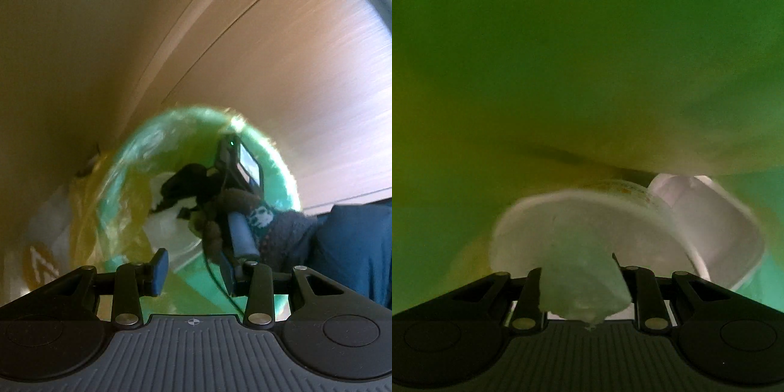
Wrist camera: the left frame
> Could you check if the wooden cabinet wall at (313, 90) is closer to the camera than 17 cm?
No.
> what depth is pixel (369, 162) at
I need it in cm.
28.3 cm.
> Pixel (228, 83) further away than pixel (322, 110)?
Yes.
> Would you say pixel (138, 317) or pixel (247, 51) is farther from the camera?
Pixel (247, 51).
